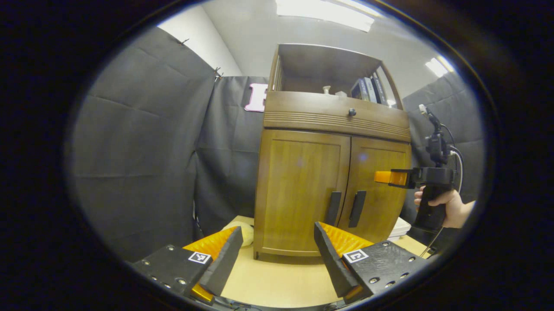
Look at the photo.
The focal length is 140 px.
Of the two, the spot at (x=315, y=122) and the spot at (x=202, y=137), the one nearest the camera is the spot at (x=315, y=122).
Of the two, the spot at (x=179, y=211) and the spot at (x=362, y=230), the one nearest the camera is the spot at (x=362, y=230).
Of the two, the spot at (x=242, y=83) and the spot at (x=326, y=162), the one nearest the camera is the spot at (x=326, y=162).
